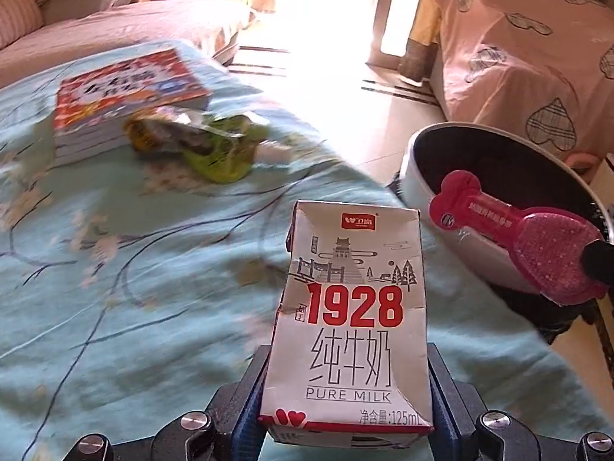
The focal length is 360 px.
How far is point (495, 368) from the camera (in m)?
0.173
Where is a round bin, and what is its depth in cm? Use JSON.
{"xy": [513, 170], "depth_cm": 35.7}
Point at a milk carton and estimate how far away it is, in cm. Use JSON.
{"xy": [346, 377], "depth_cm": 9.6}
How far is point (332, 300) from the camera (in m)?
0.113
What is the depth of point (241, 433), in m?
0.076
